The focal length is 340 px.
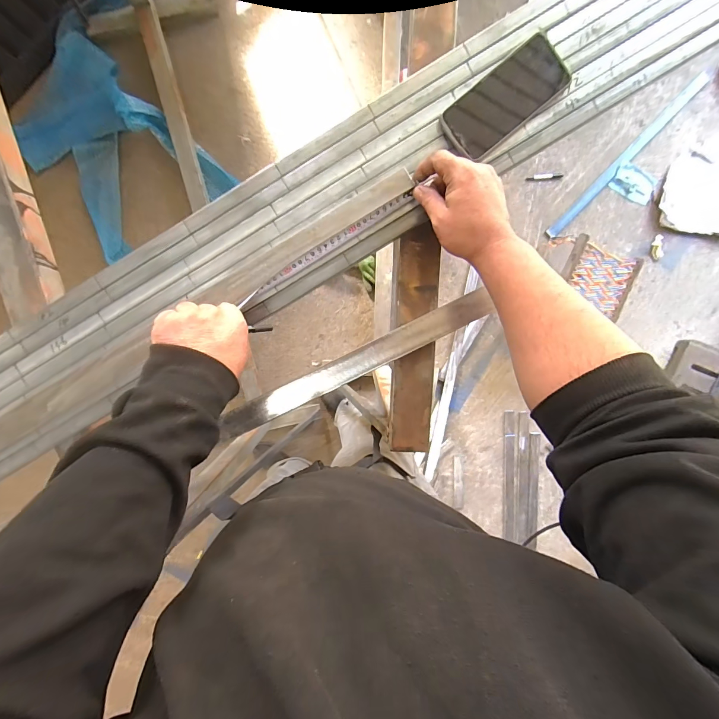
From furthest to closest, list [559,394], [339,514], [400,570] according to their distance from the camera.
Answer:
[559,394] → [339,514] → [400,570]

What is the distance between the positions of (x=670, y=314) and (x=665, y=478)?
4.778 feet

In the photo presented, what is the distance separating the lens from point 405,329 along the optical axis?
1.592 ft

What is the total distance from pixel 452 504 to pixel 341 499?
1.252 m

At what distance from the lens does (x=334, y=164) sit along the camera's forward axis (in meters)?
0.444

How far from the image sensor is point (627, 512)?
0.780 feet

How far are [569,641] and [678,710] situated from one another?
43 mm

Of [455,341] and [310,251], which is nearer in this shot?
[310,251]

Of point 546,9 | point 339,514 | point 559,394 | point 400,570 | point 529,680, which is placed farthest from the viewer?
point 546,9

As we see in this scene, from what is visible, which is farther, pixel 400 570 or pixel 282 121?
pixel 282 121

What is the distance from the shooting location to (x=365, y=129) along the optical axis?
438 mm

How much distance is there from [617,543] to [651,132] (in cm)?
160.0

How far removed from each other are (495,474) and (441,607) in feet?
4.300

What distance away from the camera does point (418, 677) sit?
0.174 m

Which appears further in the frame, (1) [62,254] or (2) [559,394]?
(1) [62,254]

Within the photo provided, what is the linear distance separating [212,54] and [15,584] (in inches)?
60.96

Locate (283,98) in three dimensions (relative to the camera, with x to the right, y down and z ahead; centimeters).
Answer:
(-26.7, -91.2, 119.6)

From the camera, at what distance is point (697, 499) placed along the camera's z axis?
0.209 metres

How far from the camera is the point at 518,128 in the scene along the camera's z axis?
435 millimetres

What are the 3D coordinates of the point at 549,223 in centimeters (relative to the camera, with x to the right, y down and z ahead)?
(69.7, -50.1, 125.8)

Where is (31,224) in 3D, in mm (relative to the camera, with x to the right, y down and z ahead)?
(-456, -187, 475)

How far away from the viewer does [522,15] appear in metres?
0.425

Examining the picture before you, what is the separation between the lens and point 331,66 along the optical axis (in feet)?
3.867
